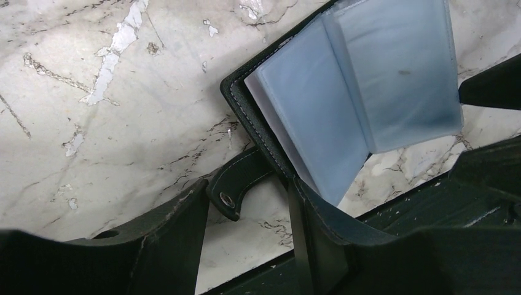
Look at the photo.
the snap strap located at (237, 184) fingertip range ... 0.7 cm
